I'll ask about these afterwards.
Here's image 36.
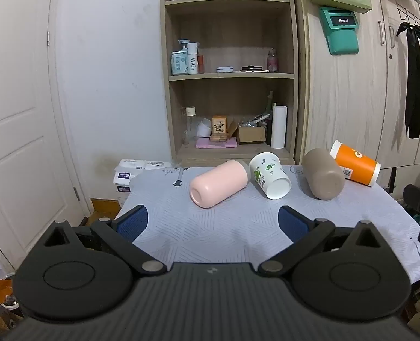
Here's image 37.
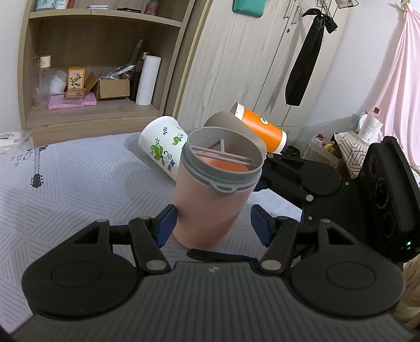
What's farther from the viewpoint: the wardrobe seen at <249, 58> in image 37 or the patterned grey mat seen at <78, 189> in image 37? The wardrobe
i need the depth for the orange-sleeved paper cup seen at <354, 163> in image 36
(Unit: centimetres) 39.0 centimeters
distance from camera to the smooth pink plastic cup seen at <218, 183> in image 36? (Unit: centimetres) 36.2 centimeters
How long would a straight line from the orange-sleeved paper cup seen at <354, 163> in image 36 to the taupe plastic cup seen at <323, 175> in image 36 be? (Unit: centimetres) 13.7 centimeters
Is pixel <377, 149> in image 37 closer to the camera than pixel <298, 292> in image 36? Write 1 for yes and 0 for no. 0
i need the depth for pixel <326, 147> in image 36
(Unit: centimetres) 69.1 centimeters
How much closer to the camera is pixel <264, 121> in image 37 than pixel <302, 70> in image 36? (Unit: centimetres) 19.3 centimeters
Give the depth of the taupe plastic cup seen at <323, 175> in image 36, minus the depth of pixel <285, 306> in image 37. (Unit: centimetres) 30.2 centimeters
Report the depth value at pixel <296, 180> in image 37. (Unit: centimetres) 18.4 centimeters
